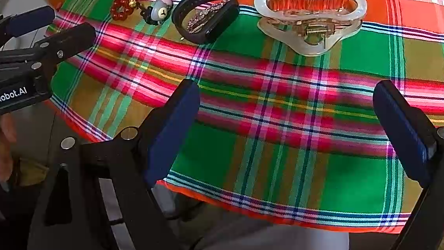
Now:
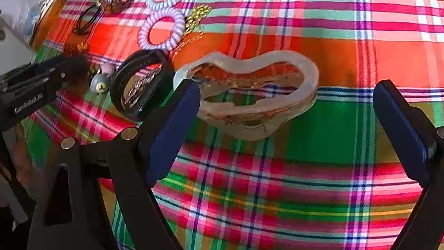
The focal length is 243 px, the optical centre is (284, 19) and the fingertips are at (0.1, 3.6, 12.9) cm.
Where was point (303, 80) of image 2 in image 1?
[357, 6]
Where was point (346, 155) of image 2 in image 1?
[385, 70]
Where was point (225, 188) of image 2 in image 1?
[289, 94]
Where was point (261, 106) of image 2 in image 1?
[329, 17]
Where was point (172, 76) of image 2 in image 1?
[238, 8]
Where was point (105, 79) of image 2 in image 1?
[167, 7]
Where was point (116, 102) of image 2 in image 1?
[178, 26]
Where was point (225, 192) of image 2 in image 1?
[288, 98]
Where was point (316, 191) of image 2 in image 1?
[364, 96]
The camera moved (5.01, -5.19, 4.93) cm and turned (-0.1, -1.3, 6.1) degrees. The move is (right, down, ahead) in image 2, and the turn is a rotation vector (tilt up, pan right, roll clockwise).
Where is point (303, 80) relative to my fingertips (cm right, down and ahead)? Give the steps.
In image 1: (357, 6)
Lens distortion: small
With the camera's turn undone = (357, 6) rotated by (0.1, 1.3, -6.1) degrees = (361, -3)
Parallax in y = -3 - 80 = -83 px
Pixels from centre = -3 - 19 = -22 px
Depth = (focal length × move down - pixels from centre × move ahead) / parallax = (243 × (-5.19) - (-22) × 4.93) / (-83) = (-1261.17 - (-108.46)) / (-83) = -1152.71 / (-83) = 13.9 cm
Right of the camera = (x - centre x) × depth / focal length = (303 - 284) × 13.9 / 243 = 1.1 cm
Down from the camera = (y - centre y) × depth / focal length = (80 - 19) × 13.9 / 243 = 3.5 cm
Offset = (right, down, depth) - fingertips = (1.1, 3.5, 13.9) - (0.1, 3.6, 12.9) = (1.0, -0.1, 1.0) cm
Between the fingers? maybe
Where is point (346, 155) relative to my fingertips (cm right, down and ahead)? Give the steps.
In image 1: (385, 70)
Lens distortion: too large to triangulate
Depth ≈ 12.9 cm
Right of the camera ≈ 3.8 cm
Down from the camera ≈ 8.4 cm
Offset = (right, down, depth) - fingertips = (3.8, 8.4, 12.9) - (0.1, 3.6, 12.9) = (3.7, 4.8, 0.0) cm
Between the fingers? no
